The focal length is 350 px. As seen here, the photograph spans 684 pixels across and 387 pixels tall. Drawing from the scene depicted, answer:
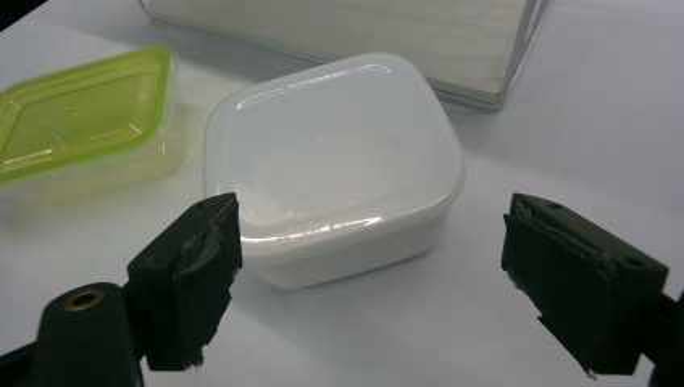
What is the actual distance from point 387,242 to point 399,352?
0.193ft

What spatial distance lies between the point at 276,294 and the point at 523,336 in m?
0.136

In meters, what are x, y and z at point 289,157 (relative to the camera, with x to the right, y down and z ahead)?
(-0.026, -0.018, 0.177)

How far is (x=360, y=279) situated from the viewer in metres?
0.206

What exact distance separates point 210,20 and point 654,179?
1.285ft

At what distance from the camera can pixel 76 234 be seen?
256 mm

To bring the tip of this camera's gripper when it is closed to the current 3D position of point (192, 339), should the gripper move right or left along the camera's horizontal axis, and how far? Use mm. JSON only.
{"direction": "left", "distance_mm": 38}

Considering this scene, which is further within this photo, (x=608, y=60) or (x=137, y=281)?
(x=608, y=60)

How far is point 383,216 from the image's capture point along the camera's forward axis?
153 millimetres

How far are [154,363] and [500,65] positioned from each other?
0.894ft

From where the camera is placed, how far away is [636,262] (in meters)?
0.064

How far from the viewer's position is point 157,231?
0.247m

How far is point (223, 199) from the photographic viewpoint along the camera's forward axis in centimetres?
9.5

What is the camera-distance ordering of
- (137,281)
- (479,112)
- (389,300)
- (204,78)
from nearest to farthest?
(137,281)
(389,300)
(479,112)
(204,78)

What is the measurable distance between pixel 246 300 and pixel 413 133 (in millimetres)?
138

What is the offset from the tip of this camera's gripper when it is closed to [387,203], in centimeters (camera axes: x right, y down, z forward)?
(1.2, -0.2, 4.2)

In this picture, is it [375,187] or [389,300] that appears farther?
[389,300]

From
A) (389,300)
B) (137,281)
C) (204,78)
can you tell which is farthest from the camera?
(204,78)

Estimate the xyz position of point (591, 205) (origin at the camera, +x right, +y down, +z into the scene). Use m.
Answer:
(0.149, 0.007, 0.207)

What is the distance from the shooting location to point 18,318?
8.97 inches

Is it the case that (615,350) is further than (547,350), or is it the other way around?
(547,350)

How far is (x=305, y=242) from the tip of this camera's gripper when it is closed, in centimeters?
5.1

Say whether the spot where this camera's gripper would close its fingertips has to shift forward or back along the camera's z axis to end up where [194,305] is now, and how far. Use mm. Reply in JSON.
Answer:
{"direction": "back", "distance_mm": 42}

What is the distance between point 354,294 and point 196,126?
0.651 ft

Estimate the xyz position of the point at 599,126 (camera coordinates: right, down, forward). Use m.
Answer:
(0.173, -0.045, 0.234)

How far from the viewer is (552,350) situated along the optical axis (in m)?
0.172

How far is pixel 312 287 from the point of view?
0.208 m
